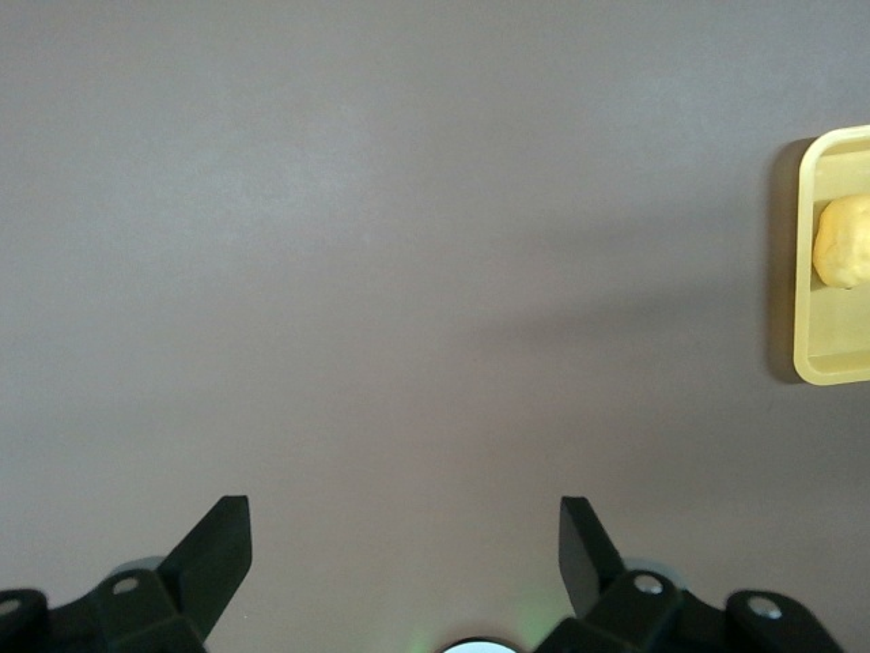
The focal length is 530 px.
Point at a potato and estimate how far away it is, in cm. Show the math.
Location: (844, 241)
Endpoints: (840, 199), (840, 287)
Size in pixels = 287 - 199 = 88 px
Physical size ~ 8.9 cm
Distance = focal length * physical size / size in pixels = 530 * 8.9 / 88 = 53.6 cm
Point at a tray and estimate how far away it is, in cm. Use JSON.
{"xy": [816, 361], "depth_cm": 57.4}
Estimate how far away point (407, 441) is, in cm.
59.6
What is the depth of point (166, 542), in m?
0.625
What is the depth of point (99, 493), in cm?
61.2
